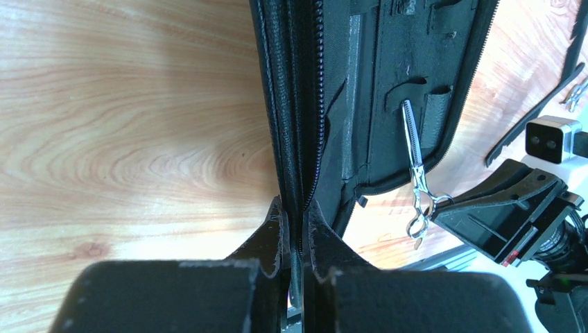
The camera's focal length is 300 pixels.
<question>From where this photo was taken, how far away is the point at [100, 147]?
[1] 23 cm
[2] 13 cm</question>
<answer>[2]</answer>
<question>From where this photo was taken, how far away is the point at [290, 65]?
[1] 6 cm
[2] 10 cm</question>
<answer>[2]</answer>
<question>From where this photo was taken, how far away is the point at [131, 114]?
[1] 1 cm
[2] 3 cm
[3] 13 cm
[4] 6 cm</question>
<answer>[3]</answer>
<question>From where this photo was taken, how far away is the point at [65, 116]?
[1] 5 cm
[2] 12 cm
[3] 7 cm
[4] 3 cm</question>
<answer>[2]</answer>
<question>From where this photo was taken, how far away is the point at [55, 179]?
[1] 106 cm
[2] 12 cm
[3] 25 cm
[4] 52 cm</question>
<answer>[2]</answer>
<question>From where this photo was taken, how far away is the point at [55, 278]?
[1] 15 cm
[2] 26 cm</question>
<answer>[1]</answer>
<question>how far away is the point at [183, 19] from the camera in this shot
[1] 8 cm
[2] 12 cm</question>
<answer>[2]</answer>
